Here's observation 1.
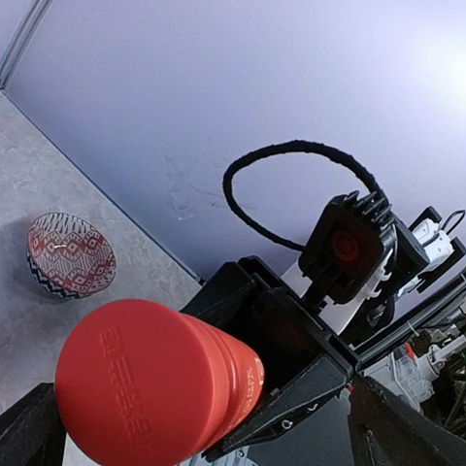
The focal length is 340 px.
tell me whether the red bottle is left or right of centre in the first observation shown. left
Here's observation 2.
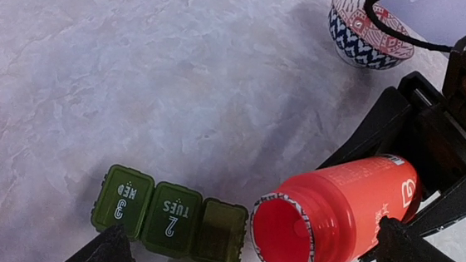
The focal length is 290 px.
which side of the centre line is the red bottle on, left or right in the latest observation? right
